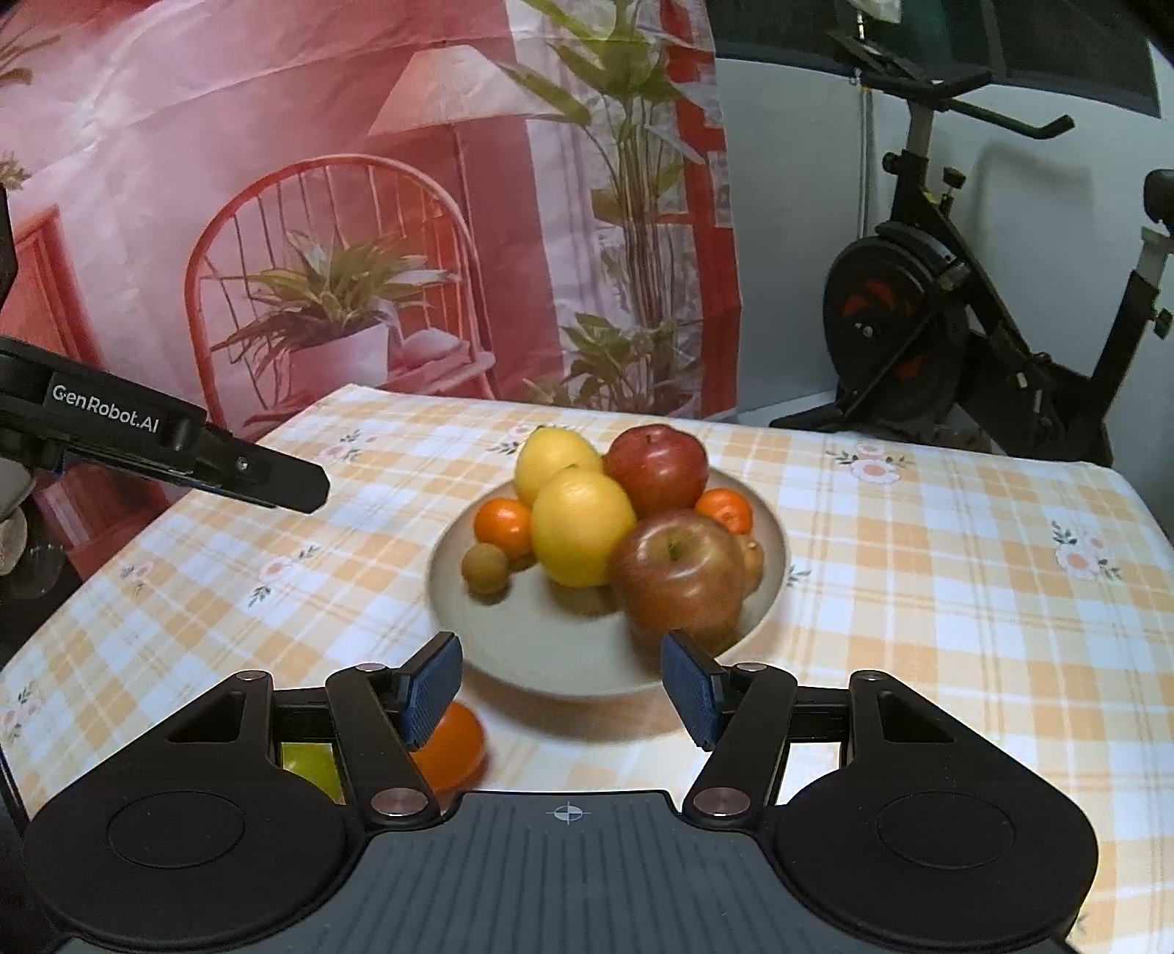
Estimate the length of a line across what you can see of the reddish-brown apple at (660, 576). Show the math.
Real size ≈ 6.1 cm
Edges: (610, 570), (744, 587)
Apparent size = √((744 - 610)² + (587 - 570)²) = 135 px
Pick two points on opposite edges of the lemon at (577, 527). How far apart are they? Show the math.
Real size ≈ 5.9 cm
Edges: (553, 579), (603, 475)
Apparent size = √((603 - 553)² + (579 - 475)²) = 115 px
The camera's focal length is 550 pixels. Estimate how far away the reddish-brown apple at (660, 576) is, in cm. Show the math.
Distance from the camera = focal length · real size / apparent size = 550 · 6.1 / 135 = 24.9 cm
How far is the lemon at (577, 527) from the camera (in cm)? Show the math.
Distance from the camera = focal length · real size / apparent size = 550 · 5.9 / 115 = 28.2 cm
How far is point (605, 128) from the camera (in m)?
0.686
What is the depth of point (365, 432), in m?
0.533
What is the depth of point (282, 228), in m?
0.559
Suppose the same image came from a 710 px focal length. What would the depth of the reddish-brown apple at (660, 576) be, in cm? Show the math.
Distance from the camera = focal length · real size / apparent size = 710 · 6.1 / 135 = 32.1 cm
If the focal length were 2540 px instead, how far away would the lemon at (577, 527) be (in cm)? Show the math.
Distance from the camera = focal length · real size / apparent size = 2540 · 5.9 / 115 = 130.3 cm
